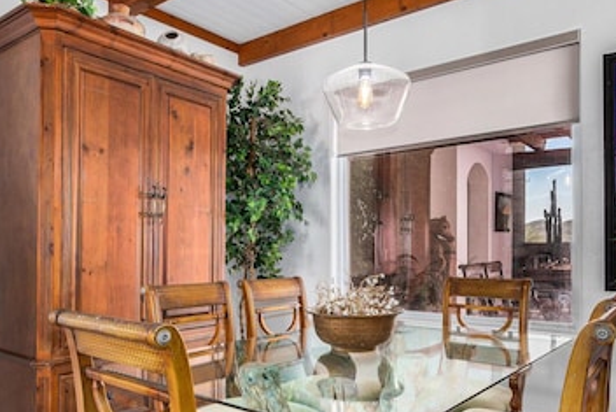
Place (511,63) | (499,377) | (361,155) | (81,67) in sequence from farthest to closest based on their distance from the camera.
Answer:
(361,155), (511,63), (81,67), (499,377)

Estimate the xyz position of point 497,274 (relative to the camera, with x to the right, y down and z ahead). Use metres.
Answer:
(1.27, 0.46, 3.54)

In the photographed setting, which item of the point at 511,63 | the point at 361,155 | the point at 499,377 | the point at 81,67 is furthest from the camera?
the point at 361,155

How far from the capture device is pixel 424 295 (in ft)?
12.8

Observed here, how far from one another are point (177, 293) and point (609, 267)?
2.30 m

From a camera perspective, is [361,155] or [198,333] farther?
[361,155]

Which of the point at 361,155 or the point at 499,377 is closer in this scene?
the point at 499,377

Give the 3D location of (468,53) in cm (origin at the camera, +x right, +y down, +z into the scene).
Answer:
(105, -99, 357)

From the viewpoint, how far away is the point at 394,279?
4042 mm

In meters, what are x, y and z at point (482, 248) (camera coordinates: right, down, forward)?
(1.19, 0.29, 3.63)

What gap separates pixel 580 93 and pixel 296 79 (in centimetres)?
216

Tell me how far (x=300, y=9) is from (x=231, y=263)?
2014 millimetres

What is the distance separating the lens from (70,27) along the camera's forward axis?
9.11 feet

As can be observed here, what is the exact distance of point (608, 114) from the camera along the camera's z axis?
2.96m

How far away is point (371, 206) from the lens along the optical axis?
4180 mm

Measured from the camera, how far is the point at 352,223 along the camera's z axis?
13.9 feet

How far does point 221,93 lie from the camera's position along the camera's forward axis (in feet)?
12.1

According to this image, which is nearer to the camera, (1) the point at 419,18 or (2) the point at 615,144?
(2) the point at 615,144

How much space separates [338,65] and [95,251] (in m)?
2.35

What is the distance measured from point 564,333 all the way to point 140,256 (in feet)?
8.35

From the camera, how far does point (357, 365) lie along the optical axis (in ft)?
6.69

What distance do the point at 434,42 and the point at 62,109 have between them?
2416 mm

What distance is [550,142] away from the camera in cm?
331
